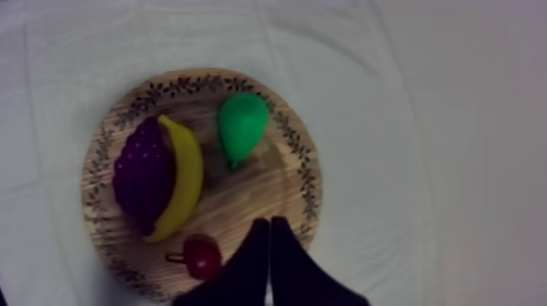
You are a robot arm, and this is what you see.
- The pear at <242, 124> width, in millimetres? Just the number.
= 57
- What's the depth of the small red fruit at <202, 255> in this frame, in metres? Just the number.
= 0.333
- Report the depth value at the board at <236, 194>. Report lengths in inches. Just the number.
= 15.5
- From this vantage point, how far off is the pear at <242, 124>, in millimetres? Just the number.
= 342
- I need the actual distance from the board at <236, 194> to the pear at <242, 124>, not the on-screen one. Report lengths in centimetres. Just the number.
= 9.8
